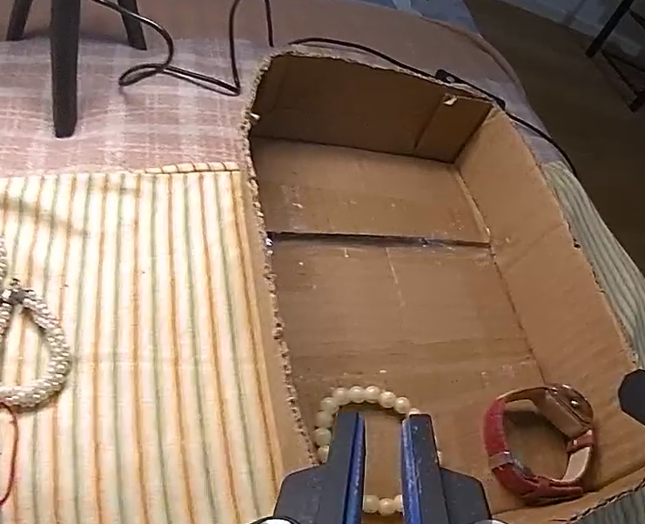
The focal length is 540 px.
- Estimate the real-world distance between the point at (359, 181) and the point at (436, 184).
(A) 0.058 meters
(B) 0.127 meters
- (A)
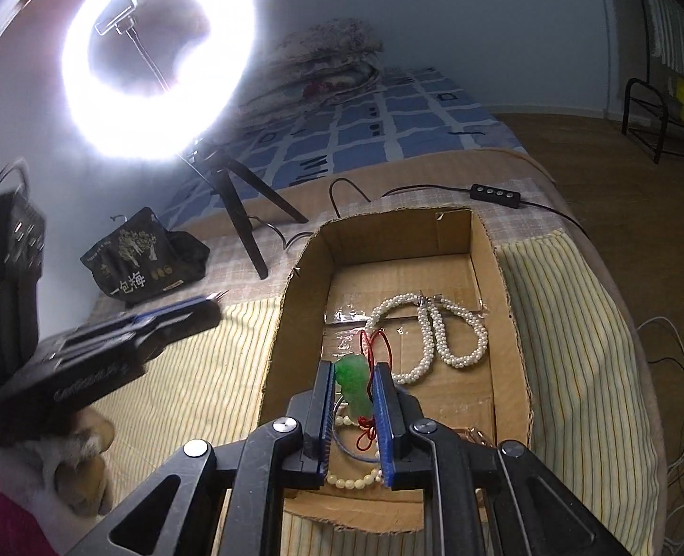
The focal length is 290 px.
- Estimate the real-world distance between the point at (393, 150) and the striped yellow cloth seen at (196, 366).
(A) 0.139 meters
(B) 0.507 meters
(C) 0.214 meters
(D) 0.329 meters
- (B)
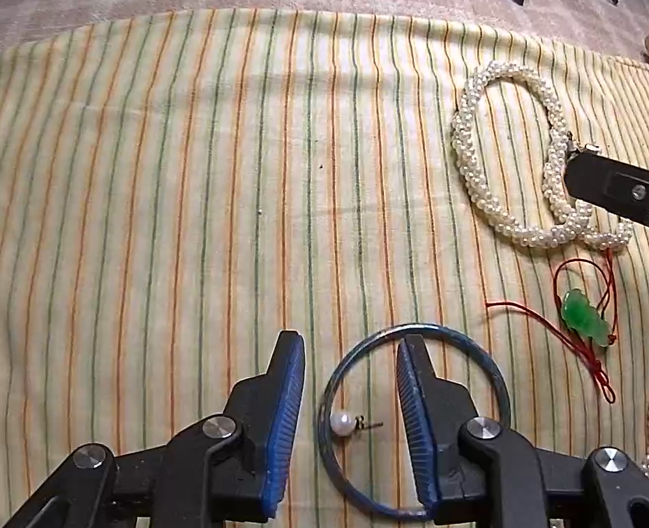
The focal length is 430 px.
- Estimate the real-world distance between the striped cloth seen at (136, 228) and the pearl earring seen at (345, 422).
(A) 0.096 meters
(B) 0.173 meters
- (A)
